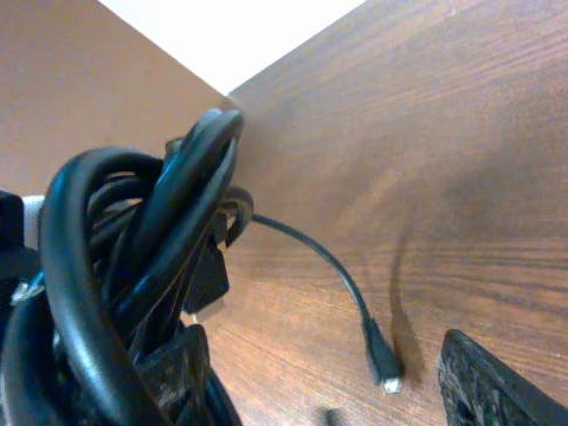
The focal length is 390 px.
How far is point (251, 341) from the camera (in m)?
0.348
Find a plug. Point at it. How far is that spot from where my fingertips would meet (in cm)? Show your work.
Where the fingertips would meet: pixel (324, 352), depth ≈ 9.5 cm
Plug: pixel (382, 361), depth ≈ 22.7 cm
Forward = object depth - fingertip depth = 22.7 - 9.5 = 13.2 cm
Right of the fingertips ≈ 3.4 cm
Down from the fingertips ≈ 5.4 cm
Straight-line distance = sqrt(forward^2 + right^2 + down^2) = sqrt(13.2^2 + 3.4^2 + 5.4^2) = 14.7 cm
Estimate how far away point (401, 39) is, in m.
0.415
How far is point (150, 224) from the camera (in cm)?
8.3
